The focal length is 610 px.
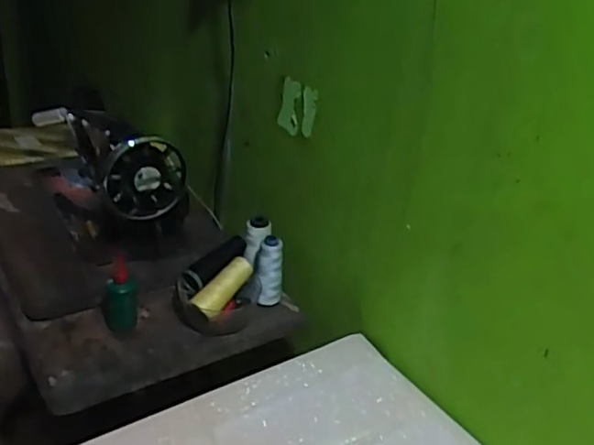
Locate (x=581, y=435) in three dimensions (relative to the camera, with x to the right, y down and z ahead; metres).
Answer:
(0.294, 0.220, 0.627)

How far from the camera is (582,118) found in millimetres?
559

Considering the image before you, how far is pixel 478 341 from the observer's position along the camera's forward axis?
27.85 inches

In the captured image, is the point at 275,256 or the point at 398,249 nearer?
the point at 398,249

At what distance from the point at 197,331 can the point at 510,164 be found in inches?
19.11

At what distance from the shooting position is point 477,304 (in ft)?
2.317

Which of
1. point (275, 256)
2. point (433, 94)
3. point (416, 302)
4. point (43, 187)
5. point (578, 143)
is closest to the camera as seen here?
point (578, 143)

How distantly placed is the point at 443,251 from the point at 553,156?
0.640ft

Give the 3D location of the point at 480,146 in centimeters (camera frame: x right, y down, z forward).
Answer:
(19.9, -8.2, 65.6)

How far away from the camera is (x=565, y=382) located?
625 millimetres

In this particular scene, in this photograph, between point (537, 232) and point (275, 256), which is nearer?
point (537, 232)

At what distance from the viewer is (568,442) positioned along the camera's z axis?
64.3 cm

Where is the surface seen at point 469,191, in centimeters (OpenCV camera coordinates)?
(19.6, -3.5, 68.8)

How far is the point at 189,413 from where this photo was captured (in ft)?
2.396

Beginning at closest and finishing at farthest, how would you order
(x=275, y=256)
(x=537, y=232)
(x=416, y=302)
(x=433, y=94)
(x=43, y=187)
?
(x=537, y=232) → (x=433, y=94) → (x=416, y=302) → (x=275, y=256) → (x=43, y=187)

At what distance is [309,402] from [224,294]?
0.678ft

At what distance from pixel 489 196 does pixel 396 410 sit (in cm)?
30.6

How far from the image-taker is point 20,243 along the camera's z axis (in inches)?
40.35

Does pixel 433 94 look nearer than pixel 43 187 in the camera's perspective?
Yes

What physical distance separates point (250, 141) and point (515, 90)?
533 mm

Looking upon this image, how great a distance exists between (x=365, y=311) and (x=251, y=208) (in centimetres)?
37.9

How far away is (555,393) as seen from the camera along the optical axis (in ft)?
2.089

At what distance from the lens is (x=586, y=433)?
24.51 inches
